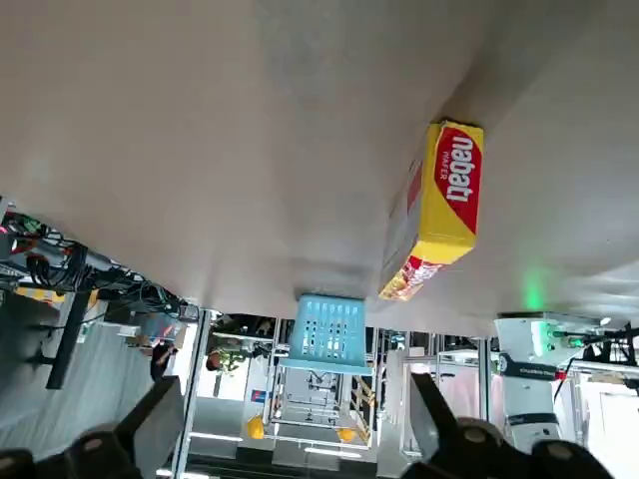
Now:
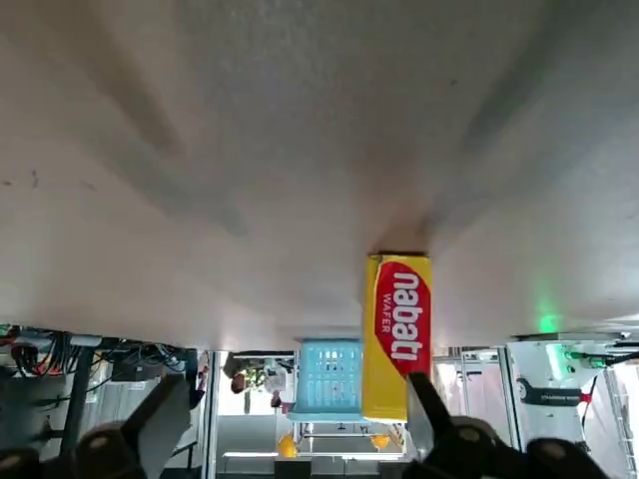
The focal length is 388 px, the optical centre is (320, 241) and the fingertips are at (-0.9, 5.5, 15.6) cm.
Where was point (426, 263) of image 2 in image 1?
[480, 134]
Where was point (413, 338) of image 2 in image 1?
[466, 185]
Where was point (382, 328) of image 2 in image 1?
[440, 176]
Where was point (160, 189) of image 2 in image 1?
out of view
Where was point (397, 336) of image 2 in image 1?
[453, 183]
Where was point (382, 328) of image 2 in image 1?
[440, 175]
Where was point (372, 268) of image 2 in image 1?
[434, 133]
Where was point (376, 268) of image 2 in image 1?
[438, 132]
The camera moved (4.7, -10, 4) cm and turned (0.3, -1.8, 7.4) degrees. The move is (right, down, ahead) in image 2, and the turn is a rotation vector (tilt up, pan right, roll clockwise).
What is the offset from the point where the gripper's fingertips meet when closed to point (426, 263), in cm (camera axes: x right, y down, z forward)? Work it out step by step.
Same point in image 1: (480, 134)
Lens distortion: small
Corrected for the turn = (480, 134) rotated by (-0.3, 1.8, -7.4) degrees = (479, 114)
Parallax in y = 114 - 263 = -149 px
Pixels from centre = 114 - 241 = -127 px
Depth = (focal length * move down - pixels from centre * move ahead) / parallax = (388 * (-10) - (-127) * 4) / (-149) = (-3880 - (-508)) / (-149) = -3372 / (-149) = 22.6 cm
Right of the camera = (x - centre x) * depth / focal length = (426 - 320) * 22.6 / 388 = 6.2 cm
Down from the camera = (y - centre y) * depth / focal length = (263 - 241) * 22.6 / 388 = 1.3 cm
Offset = (right, down, depth) - fingertips = (6.2, 1.3, 22.6) - (-0.9, 5.5, 15.6) = (7.1, -4.2, 7.0) cm
Between the fingers? no
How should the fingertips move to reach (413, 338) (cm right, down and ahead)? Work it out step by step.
Same point in image 1: (466, 185)
Lens distortion: small
Corrected for the turn = (466, 185) rotated by (-0.3, 1.8, -7.4) degrees = (471, 167)
Parallax in y = 167 - 338 = -171 px
Pixels from centre = 167 - 241 = -74 px
Depth = (focal length * move down - pixels from centre * move ahead) / parallax = (388 * (-10) - (-74) * 4) / (-171) = (-3880 - (-296)) / (-171) = -3584 / (-171) = 21.0 cm
Right of the camera = (x - centre x) * depth / focal length = (413 - 320) * 21.0 / 388 = 5.0 cm
Down from the camera = (y - centre y) * depth / focal length = (338 - 241) * 21.0 / 388 = 5.2 cm
Offset = (right, down, depth) - fingertips = (5.0, 5.2, 21.0) - (-0.9, 5.5, 15.6) = (5.9, -0.3, 5.4) cm
Between the fingers? no
